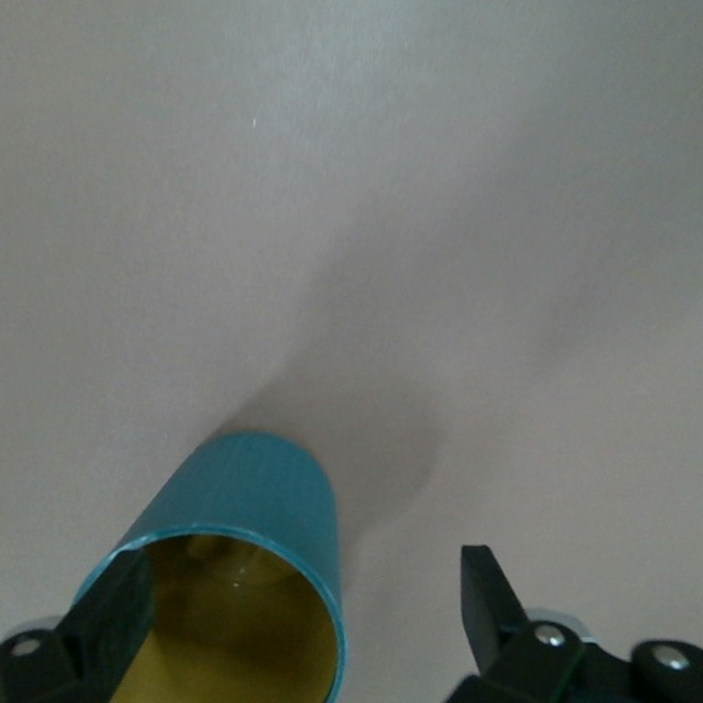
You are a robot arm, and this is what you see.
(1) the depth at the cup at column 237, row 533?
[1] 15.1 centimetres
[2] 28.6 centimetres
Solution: 1
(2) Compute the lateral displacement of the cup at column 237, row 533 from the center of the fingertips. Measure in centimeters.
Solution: left by 1.7 centimetres
